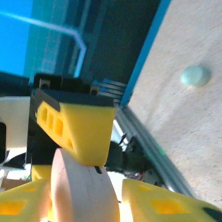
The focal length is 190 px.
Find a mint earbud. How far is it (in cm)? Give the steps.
Pixel: (195, 76)
Endpoints: (195, 86), (197, 65)
Span in the image = √((197 - 195)² + (86 - 65)²) = 21 px
Real span ≈ 4.4 cm
Distance from the camera = focal length × real span / span in the image = 190 × 4.4 / 21 = 39.8 cm
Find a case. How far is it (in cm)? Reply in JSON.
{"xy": [82, 188], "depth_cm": 8.5}
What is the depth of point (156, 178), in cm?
48.8
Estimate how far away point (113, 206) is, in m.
0.083
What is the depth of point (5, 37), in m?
0.636
